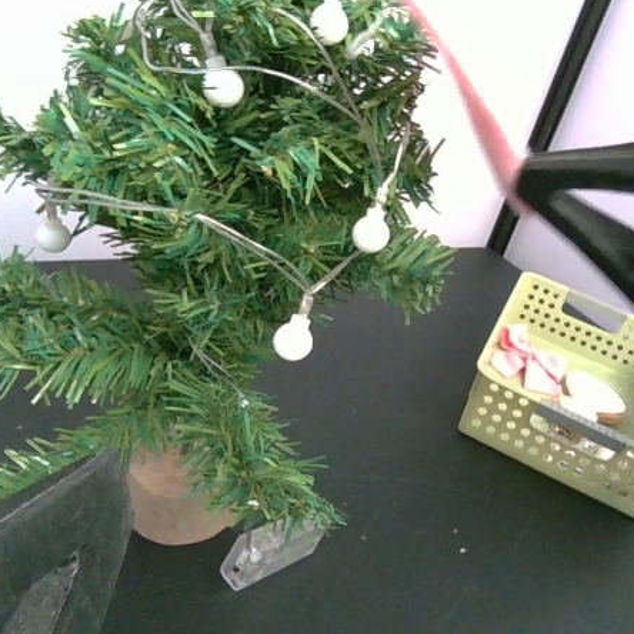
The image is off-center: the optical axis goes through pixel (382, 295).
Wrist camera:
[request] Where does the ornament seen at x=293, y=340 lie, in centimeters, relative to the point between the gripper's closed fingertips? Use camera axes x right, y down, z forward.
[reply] [-3.6, -1.5, 12.6]
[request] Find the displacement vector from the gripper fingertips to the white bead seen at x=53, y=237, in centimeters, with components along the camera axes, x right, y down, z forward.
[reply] [-15.8, -6.1, 16.8]
